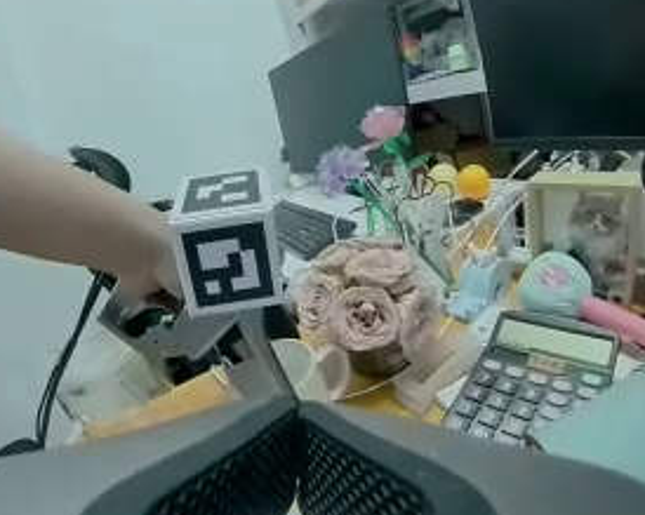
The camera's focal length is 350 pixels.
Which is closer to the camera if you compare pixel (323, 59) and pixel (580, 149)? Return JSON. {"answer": "pixel (580, 149)"}
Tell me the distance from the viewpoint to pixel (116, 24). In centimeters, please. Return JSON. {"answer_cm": 102.0}
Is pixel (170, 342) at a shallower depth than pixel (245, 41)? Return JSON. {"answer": true}
